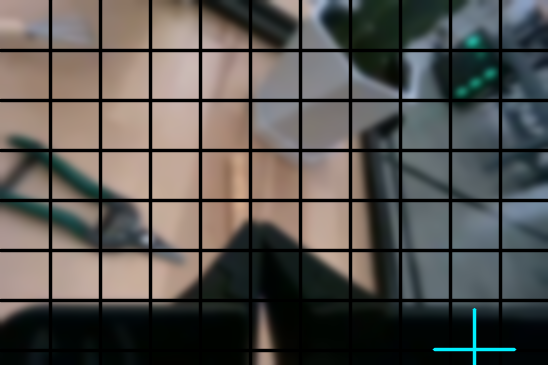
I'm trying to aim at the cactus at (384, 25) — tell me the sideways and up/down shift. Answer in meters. 0.125 to the right, 0.083 up
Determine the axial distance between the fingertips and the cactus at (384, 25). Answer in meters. 0.223
